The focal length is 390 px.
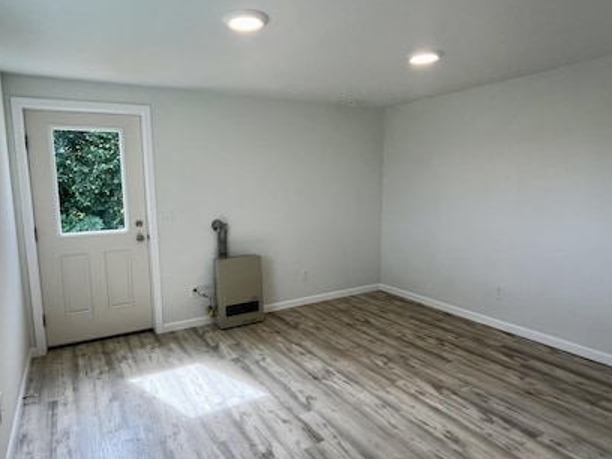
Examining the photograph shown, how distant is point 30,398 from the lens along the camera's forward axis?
2428 millimetres

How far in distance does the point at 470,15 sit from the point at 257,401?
2.55 m

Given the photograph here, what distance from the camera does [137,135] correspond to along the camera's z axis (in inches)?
132

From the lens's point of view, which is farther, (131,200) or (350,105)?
(350,105)

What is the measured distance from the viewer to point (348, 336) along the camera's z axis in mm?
3637

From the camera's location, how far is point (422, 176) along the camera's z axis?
452 cm

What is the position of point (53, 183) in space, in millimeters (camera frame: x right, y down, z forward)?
(-2107, -378, 3047)

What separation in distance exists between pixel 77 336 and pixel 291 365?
193cm

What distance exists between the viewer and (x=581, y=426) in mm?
2401

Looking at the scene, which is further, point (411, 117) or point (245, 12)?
point (411, 117)

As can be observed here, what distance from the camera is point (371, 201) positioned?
4963mm

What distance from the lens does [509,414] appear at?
8.14 feet

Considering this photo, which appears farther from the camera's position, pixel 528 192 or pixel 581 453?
pixel 528 192

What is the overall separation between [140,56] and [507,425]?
321 centimetres

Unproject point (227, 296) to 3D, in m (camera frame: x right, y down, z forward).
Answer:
(-0.80, 0.66, 3.78)

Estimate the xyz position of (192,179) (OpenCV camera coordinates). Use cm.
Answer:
(-110, -48, 365)

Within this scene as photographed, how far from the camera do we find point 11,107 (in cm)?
281

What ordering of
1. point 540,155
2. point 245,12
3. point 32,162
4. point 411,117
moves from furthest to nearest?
1. point 411,117
2. point 540,155
3. point 32,162
4. point 245,12

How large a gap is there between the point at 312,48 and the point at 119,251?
7.72ft

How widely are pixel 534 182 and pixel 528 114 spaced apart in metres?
0.57

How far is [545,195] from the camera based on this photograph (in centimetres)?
348

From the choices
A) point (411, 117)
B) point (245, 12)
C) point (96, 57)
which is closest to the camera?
point (245, 12)

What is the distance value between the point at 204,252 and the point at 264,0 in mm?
2502
